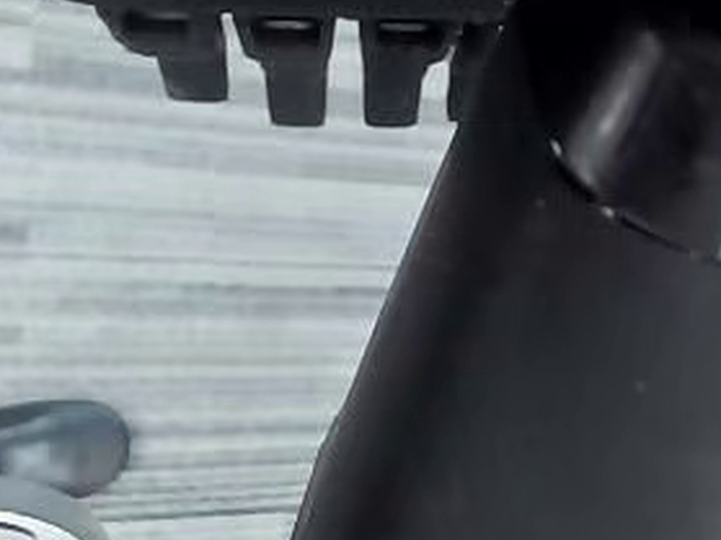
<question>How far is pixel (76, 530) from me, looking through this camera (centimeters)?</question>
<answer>Depth: 18.0 centimeters.</answer>
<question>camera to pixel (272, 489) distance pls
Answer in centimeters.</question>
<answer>I'd estimate 58.3 centimeters.</answer>
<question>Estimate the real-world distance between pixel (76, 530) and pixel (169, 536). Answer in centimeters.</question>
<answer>roughly 41.0 centimeters</answer>
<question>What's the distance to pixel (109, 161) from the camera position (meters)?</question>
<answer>0.586 meters from the camera.</answer>
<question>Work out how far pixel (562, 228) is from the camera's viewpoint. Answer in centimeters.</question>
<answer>Somewhere near 4.6 centimeters.</answer>
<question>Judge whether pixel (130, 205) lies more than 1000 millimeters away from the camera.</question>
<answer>no</answer>
